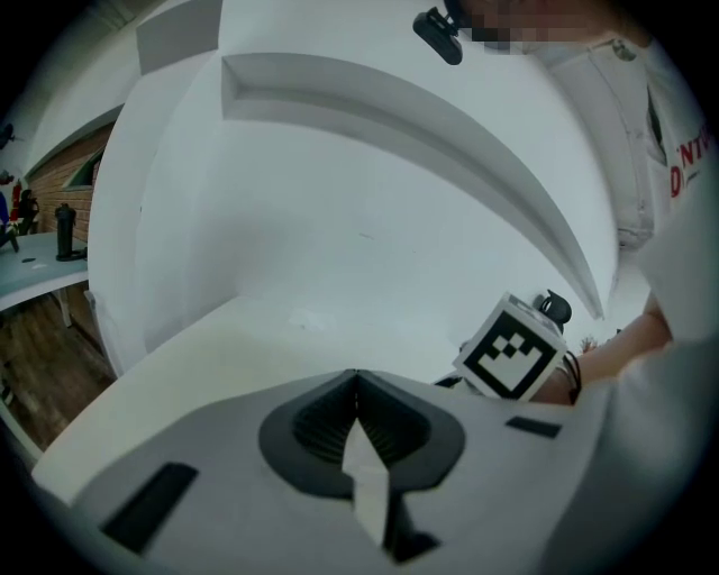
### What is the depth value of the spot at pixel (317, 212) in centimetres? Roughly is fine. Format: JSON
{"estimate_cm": 46}

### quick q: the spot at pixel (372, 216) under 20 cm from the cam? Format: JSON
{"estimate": false}

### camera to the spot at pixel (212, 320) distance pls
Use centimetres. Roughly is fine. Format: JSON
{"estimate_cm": 31}

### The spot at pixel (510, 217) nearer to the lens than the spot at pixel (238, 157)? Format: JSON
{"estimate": false}

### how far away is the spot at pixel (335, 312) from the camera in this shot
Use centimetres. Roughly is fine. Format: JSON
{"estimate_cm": 54}

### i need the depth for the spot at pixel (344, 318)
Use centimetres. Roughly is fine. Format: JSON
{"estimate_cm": 55}

